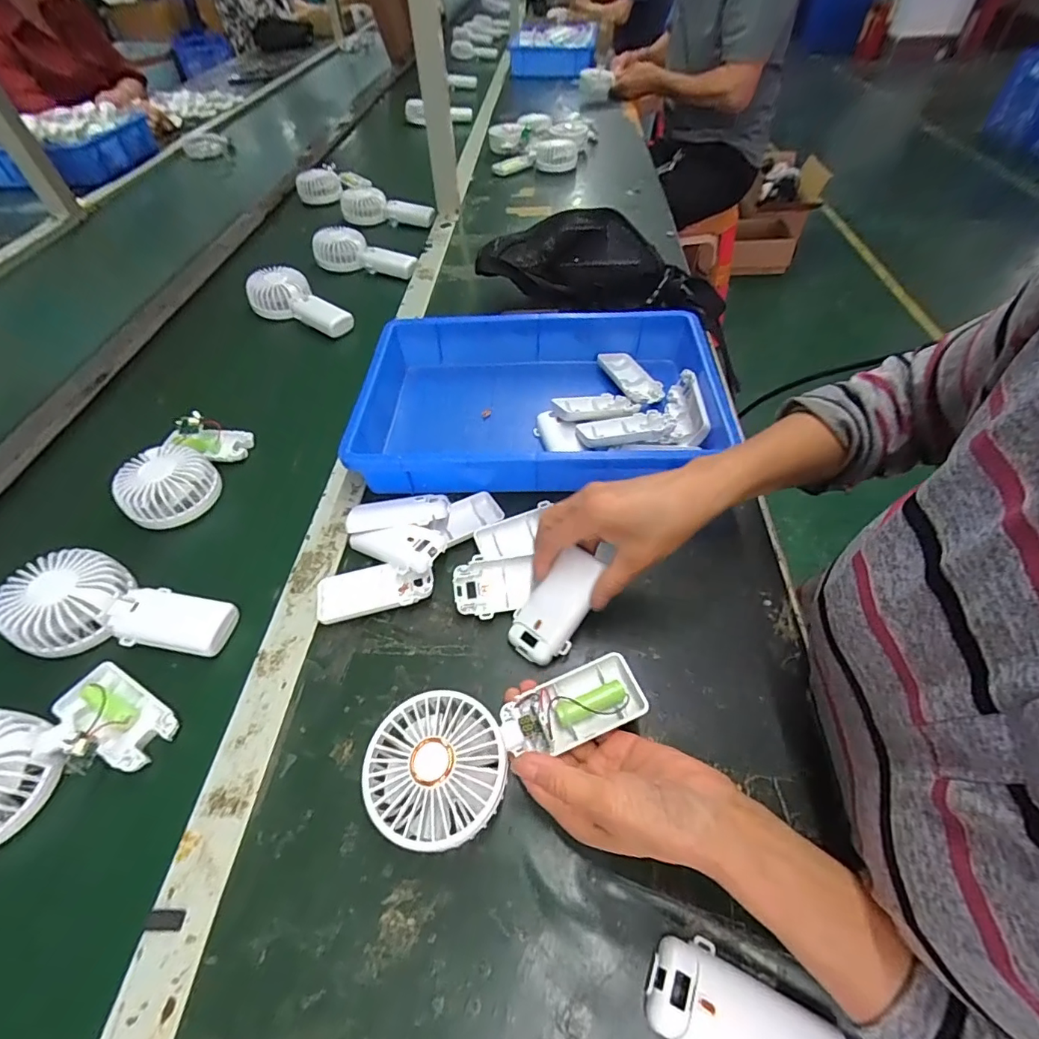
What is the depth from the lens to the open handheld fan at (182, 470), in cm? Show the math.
Edge pixels: (135, 524), (250, 431)
Real size across the line of sight ≈ 15.4 cm
Size in pixels = sqrt((250 - 135)^2 + (524 - 431)^2) = 148 px
Focal length ≈ 490 px
Distance from the camera = focal length * real size / size in pixels = 490 * 15.4 / 148 = 51.0 cm
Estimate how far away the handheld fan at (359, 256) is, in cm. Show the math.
Edge pixels: (311, 246), (417, 258)
Real size across the line of sight ≈ 17.7 cm
Size in pixels = sqrt((417 - 311)^2 + (258 - 246)^2) = 107 px
Distance from the camera = focal length * real size / size in pixels = 490 * 17.7 / 107 = 81.1 cm
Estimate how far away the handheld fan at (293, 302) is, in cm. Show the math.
Edge pixels: (245, 286), (354, 319)
Real size across the line of sight ≈ 16.8 cm
Size in pixels = sqrt((354 - 245)^2 + (319 - 286)^2) = 114 px
Distance from the camera = focal length * real size / size in pixels = 490 * 16.8 / 114 = 72.2 cm
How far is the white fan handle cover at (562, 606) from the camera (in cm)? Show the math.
Edge pixels: (595, 557), (521, 656)
Real size across the line of sight ≈ 9.6 cm
Size in pixels = sqrt((595 - 521)^2 + (656 - 557)^2) = 124 px
Distance from the camera = focal length * real size / size in pixels = 490 * 9.6 / 124 = 37.9 cm
